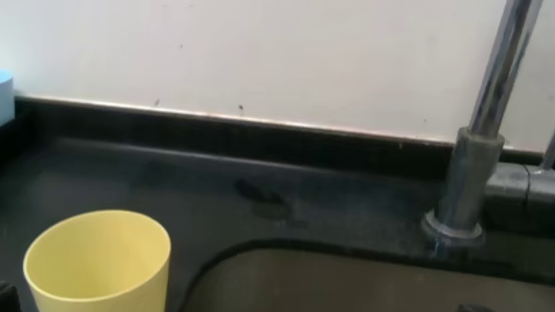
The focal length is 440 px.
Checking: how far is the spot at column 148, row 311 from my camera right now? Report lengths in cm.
23.0 centimetres or so.
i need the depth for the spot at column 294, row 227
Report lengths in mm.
Depth: 405 millimetres.
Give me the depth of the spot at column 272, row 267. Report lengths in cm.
Depth: 38.4 centimetres.
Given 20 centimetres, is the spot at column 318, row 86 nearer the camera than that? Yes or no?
no
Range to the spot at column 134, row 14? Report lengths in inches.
Its depth is about 18.5 inches.
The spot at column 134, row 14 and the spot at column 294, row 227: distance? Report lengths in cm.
Somewhere around 28.4 centimetres.
